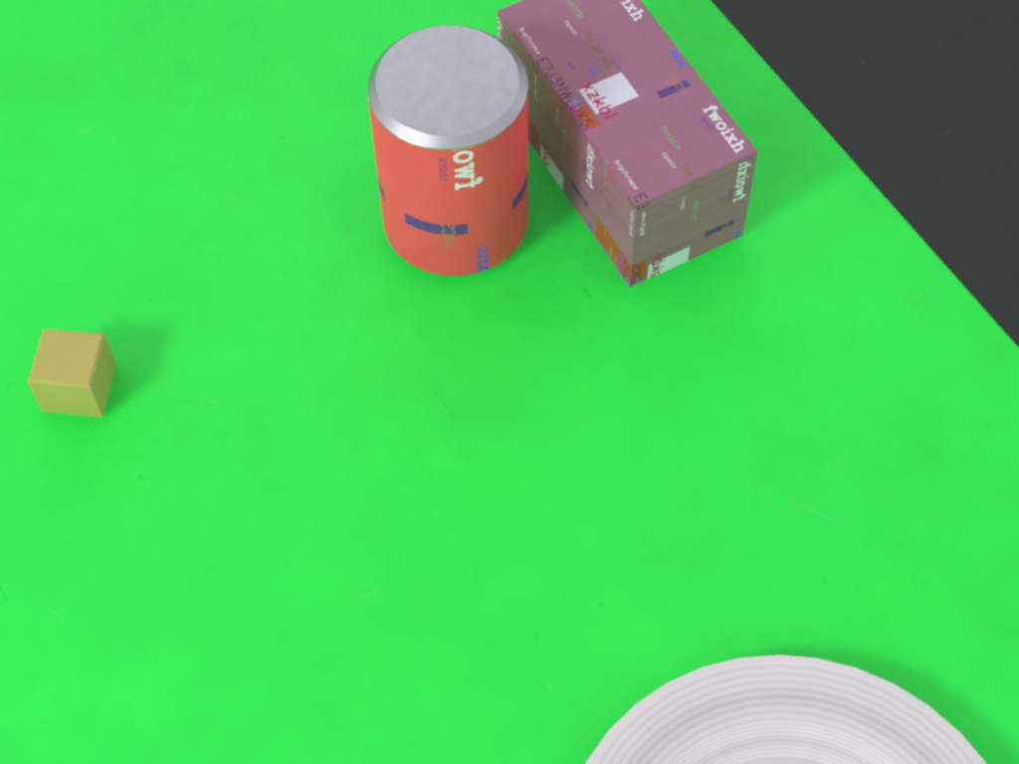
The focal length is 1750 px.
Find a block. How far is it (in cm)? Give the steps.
Pixel: (73, 373)
Opposite edges: (68, 413), (75, 332)
Size in pixels = √((75 - 68)² + (413 - 332)²) = 81 px
True size ≈ 3.9 cm
Distance = focal length · true size / size in pixels = 1750 · 3.9 / 81 = 84.3 cm
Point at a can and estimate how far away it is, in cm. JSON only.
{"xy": [451, 148], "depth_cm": 78.8}
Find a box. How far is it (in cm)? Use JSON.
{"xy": [630, 131], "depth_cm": 83.8}
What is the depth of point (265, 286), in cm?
87.8
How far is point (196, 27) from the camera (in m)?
0.967
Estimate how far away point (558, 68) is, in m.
0.858
